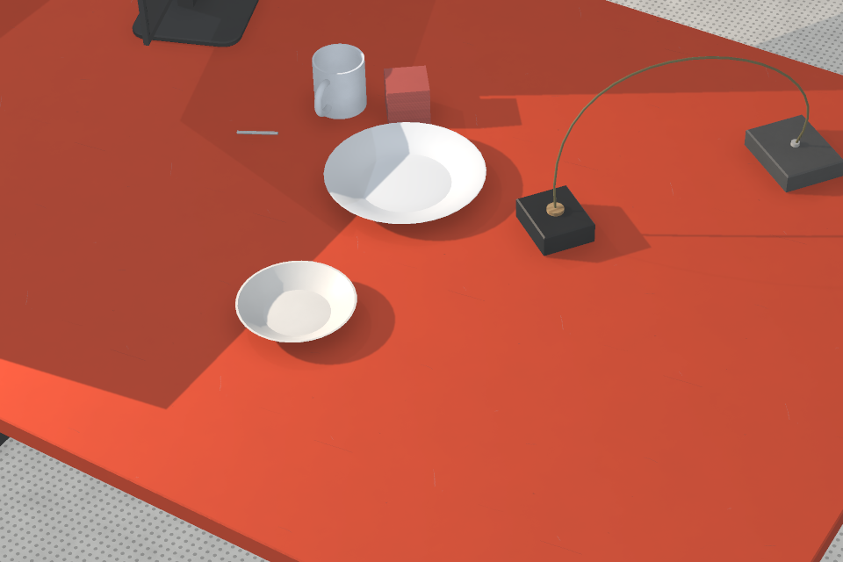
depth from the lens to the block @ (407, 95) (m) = 2.86
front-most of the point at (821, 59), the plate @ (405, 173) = plate @ (405, 173)
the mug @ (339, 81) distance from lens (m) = 2.87
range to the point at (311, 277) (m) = 2.64
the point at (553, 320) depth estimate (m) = 2.59
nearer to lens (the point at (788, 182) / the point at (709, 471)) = point at (709, 471)
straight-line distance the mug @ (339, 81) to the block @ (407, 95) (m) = 0.10
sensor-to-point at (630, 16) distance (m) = 3.09
